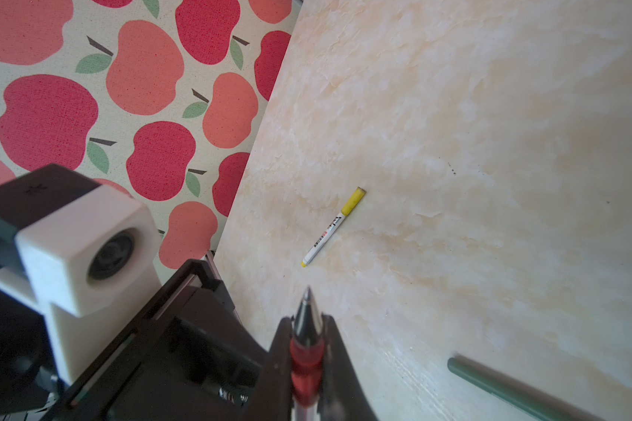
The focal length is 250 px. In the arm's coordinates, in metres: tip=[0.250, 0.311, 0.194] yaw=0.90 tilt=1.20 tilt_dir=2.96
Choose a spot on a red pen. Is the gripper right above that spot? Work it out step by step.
Red pen: pixel (306, 360)
Going straight down, the gripper lands at: (480, 330)
Gap right in the image ≈ 0.018 m (measured parallel to the ground, though from here the point appears left of the landing spot)
Gap up in the image ≈ -0.007 m
Image right, in the arm's axes = (cos(yaw), sin(yaw)) = (cos(0.90), sin(0.90)) = (0.622, 0.783)
Image up, in the arm's axes = (-sin(yaw), cos(yaw)) = (-0.783, 0.622)
Move = gap right × image right + gap up × image up = 0.018 × (0.622, 0.783) + (-0.007) × (-0.783, 0.622) = (0.017, 0.010) m
Goal = tip + move = (0.250, 0.311) + (0.017, 0.010) = (0.267, 0.321) m
Distance to move = √(0.017² + 0.010²) = 0.01972 m
Lined up (within 0.02 m)? 0.01972 < 0.02, so yes
